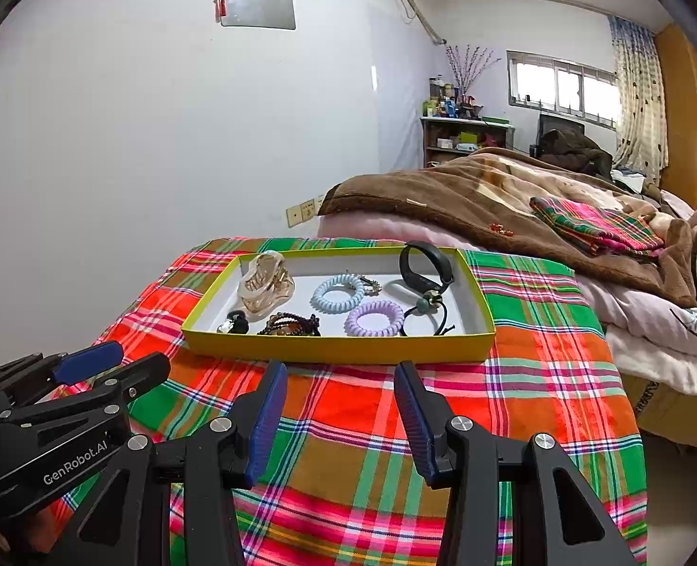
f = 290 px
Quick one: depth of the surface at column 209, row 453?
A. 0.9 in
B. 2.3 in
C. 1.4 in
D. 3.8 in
B. 2.3 in
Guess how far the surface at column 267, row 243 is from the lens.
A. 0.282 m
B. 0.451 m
B. 0.451 m
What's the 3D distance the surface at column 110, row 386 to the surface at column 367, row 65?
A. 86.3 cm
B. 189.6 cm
B. 189.6 cm
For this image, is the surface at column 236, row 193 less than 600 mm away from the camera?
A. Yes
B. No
B. No
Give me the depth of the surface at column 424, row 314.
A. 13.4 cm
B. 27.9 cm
B. 27.9 cm
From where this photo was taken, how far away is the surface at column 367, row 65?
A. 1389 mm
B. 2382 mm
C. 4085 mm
A. 1389 mm
